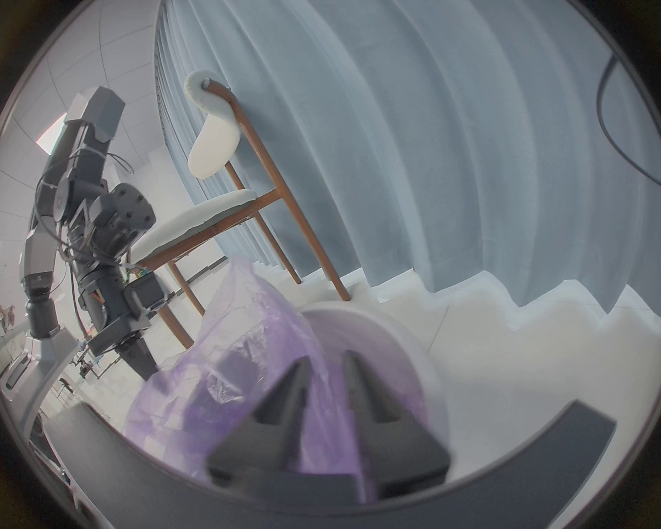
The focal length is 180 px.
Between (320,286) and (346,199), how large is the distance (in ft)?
1.356

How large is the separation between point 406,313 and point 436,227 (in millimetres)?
215

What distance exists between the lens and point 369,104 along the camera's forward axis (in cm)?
23.3

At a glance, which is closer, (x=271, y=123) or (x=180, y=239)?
(x=180, y=239)

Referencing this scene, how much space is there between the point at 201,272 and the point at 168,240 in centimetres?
309.5

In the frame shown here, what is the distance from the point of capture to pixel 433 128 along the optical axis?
22.0 centimetres

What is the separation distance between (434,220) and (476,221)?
3.64 inches

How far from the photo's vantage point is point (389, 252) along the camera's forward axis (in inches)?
17.94

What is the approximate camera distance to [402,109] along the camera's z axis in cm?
21.3

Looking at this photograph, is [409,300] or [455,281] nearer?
[455,281]

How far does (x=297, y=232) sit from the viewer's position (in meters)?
0.703

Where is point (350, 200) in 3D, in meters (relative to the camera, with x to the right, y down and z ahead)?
(0.049, -0.152, 0.403)

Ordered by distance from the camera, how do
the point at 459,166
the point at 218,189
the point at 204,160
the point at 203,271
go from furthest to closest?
1. the point at 203,271
2. the point at 218,189
3. the point at 204,160
4. the point at 459,166

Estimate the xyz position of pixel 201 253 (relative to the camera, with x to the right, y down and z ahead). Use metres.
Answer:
(-2.181, -0.189, 2.613)

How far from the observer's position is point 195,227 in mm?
296

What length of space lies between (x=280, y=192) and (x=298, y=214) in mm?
69

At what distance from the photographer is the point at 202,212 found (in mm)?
294

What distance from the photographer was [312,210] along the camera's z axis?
0.539m

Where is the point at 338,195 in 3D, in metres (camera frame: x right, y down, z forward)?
(0.021, -0.162, 0.399)

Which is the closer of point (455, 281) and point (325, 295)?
point (455, 281)

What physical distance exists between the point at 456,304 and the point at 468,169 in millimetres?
277

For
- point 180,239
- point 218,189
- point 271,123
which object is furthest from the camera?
point 218,189

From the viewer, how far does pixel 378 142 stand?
300 millimetres
